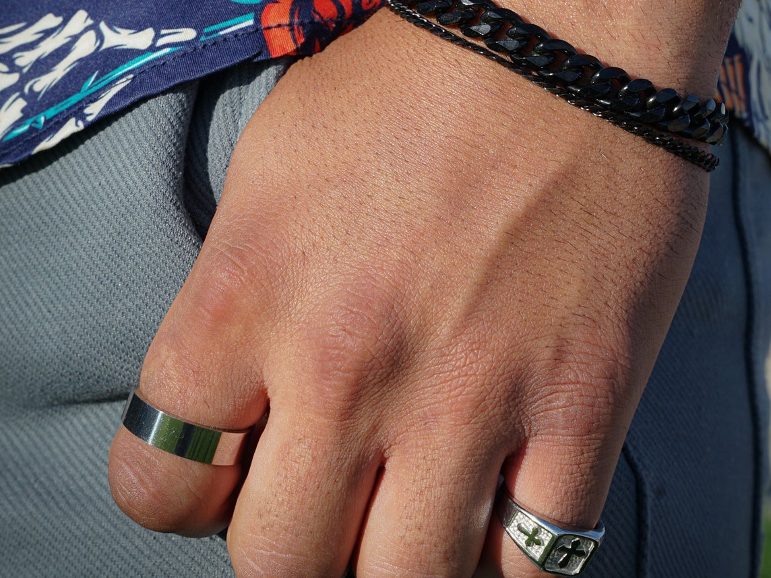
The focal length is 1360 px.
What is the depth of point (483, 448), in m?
0.247
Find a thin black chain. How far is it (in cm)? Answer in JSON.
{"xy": [553, 85], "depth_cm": 25.3}
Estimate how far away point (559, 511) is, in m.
0.251
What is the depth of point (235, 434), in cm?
25.6
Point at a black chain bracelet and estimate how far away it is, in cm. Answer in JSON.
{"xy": [561, 67], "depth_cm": 25.3}
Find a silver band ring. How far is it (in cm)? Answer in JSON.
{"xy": [182, 435], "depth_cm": 25.3}
